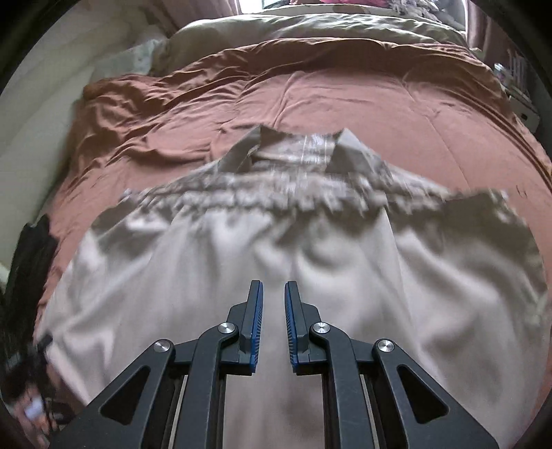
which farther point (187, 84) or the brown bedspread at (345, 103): point (187, 84)
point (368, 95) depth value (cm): 37.5
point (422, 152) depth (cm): 28.0
